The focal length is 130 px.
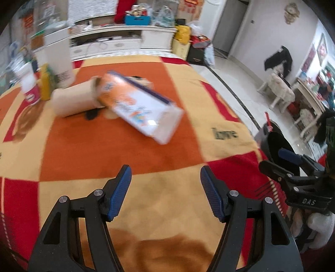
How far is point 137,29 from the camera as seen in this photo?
107.4cm

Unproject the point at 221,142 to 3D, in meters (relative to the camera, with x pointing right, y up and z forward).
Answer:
(0.095, -0.009, 0.207)

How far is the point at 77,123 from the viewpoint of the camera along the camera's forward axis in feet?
0.573

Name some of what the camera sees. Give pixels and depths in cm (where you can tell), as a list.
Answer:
- carton (144, 110): 16.5 cm
- tall box (59, 56)
- blanket (117, 150): 16.4 cm
- paper cup (73, 100): 14.1 cm

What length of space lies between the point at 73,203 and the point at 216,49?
4015 millimetres

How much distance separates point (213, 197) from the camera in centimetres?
8.0

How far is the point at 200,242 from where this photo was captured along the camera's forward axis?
11.2cm

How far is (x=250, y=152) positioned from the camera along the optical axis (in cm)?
20.8

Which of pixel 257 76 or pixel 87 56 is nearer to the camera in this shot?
pixel 87 56

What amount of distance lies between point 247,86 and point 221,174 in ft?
7.078

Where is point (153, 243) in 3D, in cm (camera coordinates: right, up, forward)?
(-1.4, -11.8, 10.6)

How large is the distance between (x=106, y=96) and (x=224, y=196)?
0.201m

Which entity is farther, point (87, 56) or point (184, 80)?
point (87, 56)

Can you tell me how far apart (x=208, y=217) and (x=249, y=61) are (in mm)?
3209

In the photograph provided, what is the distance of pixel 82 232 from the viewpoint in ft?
0.305

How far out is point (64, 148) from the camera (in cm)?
14.7

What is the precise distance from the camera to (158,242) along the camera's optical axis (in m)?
0.107

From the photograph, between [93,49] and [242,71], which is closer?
[93,49]
